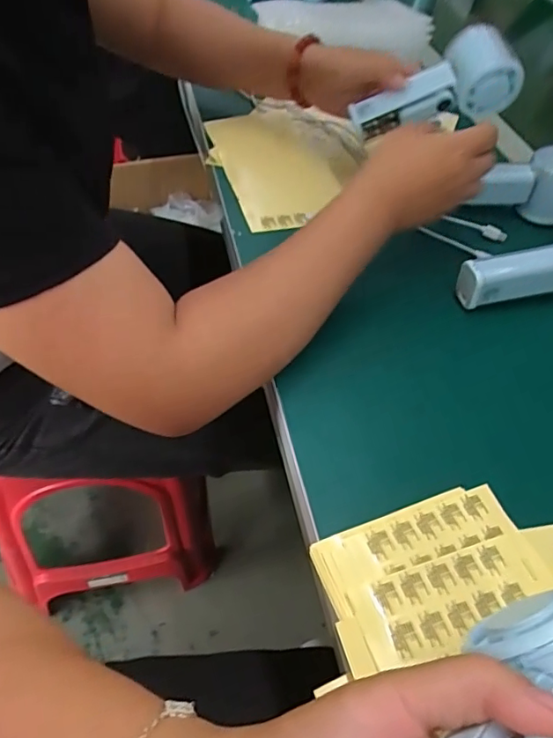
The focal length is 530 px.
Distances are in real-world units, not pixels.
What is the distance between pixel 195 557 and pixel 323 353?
60.8cm

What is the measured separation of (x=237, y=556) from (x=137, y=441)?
1.883 feet

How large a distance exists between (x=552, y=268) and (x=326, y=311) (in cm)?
19.7

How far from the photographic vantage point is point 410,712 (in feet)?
0.540

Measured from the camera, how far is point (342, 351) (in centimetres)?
46.3

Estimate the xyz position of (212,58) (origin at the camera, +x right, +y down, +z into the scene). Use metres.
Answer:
(-0.076, -0.369, 0.634)

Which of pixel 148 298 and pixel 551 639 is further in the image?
pixel 148 298

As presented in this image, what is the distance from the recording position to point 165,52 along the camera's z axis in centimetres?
62.2

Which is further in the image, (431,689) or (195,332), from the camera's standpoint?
(195,332)

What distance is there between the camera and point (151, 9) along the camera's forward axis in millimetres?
572

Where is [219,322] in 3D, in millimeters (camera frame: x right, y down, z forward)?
(-38, -31, 355)

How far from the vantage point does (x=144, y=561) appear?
0.888 meters

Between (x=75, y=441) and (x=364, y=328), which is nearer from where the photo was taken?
(x=364, y=328)

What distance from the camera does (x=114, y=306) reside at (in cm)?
32.2

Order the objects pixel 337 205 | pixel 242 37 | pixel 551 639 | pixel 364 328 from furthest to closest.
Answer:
1. pixel 242 37
2. pixel 364 328
3. pixel 337 205
4. pixel 551 639

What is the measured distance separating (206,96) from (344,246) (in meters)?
0.395

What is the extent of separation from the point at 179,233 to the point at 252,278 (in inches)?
18.69

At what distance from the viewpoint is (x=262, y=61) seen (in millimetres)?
647

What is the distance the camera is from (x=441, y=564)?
0.304 metres

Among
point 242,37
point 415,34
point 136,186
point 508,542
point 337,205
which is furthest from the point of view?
point 136,186

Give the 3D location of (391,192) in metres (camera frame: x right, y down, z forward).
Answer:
(0.085, -0.131, 0.396)

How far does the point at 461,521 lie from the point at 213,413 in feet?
0.578

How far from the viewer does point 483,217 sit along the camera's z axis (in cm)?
54.8
